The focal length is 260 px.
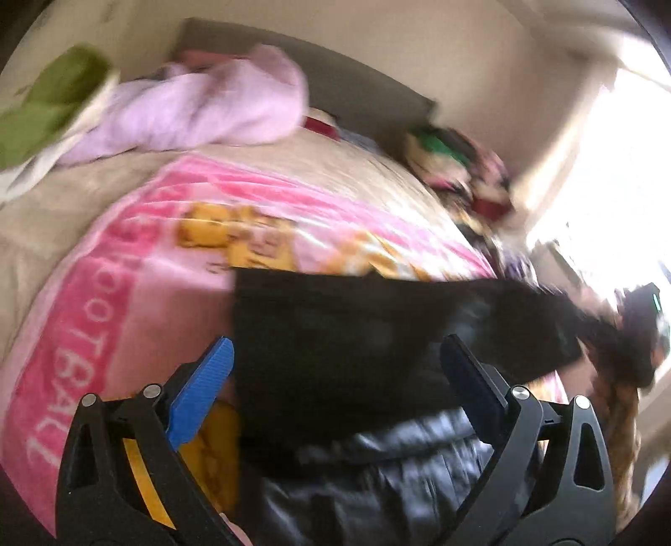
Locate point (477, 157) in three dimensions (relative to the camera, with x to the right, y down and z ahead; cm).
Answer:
(103.9, -79.9, 154.6)

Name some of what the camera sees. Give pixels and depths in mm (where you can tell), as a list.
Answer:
- black leather jacket [356,336]
- pink blanket [125,293]: 220 mm

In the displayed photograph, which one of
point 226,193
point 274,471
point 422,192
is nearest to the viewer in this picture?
point 274,471

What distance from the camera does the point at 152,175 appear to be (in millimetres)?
434

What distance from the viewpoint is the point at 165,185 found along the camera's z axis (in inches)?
15.77

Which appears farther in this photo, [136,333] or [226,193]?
[226,193]

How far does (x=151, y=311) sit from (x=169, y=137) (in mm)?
546

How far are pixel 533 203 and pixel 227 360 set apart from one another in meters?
2.170

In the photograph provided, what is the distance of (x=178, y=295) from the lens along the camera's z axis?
25.9cm

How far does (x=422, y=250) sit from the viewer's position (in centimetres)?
67.6

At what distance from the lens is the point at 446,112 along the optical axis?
187.9cm

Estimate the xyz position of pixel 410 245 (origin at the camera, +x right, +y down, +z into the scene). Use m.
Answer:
(0.199, -0.057, 0.661)

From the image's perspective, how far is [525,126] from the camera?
74.11 inches

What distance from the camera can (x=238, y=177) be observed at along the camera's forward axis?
1.755 ft

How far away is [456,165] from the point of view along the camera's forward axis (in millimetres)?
1532

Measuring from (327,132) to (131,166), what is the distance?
4.223ft

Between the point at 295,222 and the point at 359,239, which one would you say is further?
the point at 359,239

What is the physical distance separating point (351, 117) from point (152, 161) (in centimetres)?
160.3
